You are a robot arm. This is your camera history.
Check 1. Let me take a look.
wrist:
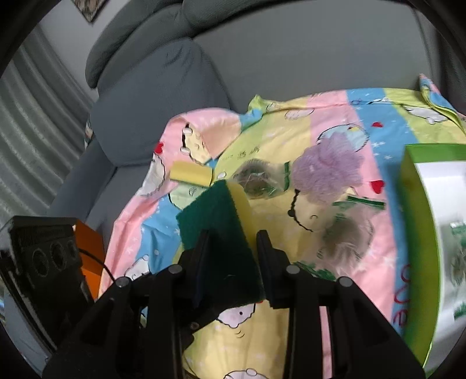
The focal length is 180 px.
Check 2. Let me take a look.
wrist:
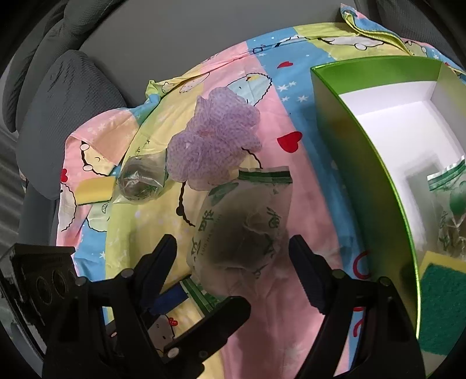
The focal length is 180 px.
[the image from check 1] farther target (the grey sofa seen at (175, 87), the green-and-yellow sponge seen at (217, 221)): the grey sofa
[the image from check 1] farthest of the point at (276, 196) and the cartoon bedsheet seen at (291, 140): the cartoon bedsheet seen at (291, 140)
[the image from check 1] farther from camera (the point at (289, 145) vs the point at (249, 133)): the point at (249, 133)
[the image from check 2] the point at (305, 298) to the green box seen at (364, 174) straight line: 10 centimeters
